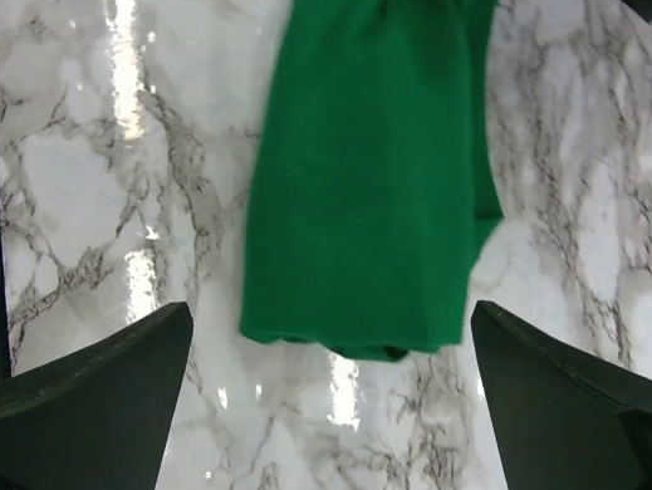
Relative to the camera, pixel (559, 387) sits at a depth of 3.4in.
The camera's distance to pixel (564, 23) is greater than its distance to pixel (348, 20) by 2.3in.
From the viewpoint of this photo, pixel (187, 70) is 8.8in away.
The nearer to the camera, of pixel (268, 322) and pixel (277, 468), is pixel (268, 322).
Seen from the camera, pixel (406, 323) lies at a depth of 7.5in.
